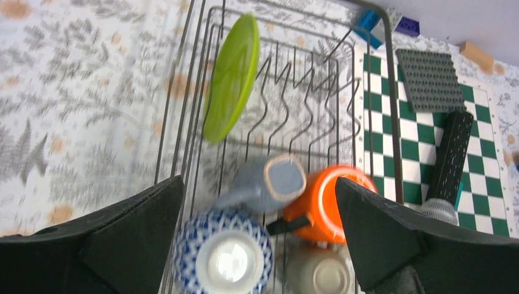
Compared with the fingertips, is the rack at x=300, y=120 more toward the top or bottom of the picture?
top
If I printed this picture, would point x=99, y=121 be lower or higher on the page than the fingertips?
higher
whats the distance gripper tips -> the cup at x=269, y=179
107 millimetres
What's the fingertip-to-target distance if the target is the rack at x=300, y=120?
274 millimetres
